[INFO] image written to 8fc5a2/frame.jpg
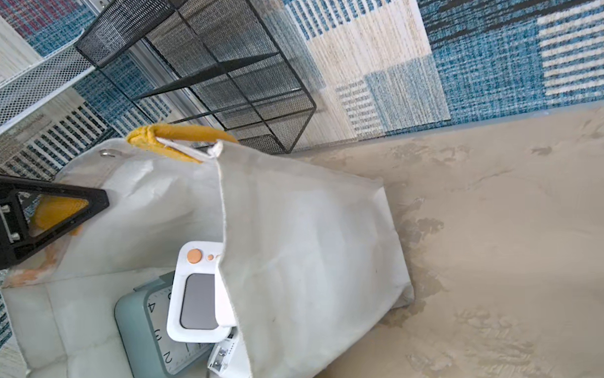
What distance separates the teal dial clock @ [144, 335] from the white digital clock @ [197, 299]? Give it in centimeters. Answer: 6.7
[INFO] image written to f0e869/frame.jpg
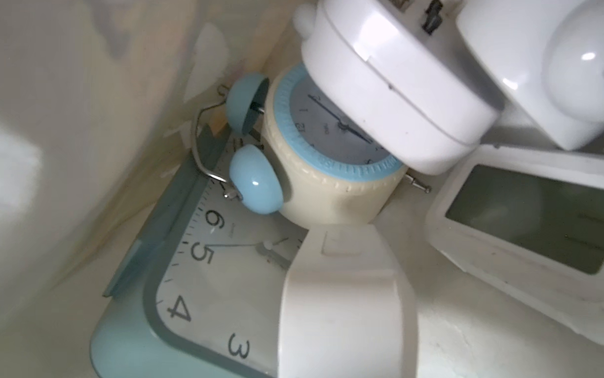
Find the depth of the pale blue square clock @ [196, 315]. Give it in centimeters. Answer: 13.0
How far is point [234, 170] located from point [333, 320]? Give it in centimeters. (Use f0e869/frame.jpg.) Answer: 10.8
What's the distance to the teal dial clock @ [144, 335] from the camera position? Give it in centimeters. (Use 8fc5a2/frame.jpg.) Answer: 36.7
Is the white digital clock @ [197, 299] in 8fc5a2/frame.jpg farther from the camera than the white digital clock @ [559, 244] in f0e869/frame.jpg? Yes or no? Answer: Yes.
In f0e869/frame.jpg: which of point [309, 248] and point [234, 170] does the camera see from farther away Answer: point [234, 170]
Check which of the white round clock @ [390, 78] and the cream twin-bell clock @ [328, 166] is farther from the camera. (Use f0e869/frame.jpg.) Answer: cream twin-bell clock
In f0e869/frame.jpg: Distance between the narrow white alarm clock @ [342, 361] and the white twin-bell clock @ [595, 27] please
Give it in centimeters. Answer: 10.2
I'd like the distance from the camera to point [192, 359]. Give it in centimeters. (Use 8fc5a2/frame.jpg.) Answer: 38.8
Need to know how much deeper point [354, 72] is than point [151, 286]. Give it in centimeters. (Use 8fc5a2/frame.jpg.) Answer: 22.2
